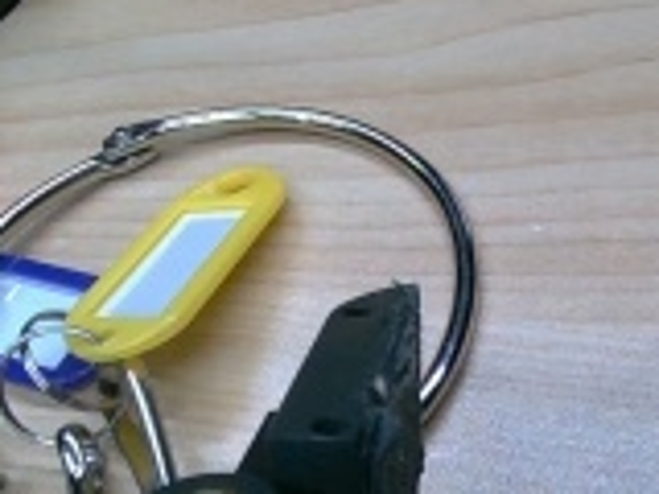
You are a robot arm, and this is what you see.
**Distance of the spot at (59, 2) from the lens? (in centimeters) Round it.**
22cm

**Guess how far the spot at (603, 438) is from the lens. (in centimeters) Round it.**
12cm

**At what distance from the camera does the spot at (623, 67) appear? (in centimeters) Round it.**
16cm

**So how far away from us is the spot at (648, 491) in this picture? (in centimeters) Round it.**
11cm

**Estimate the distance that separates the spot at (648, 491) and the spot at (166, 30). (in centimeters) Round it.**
14cm

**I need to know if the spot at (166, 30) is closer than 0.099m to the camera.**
No

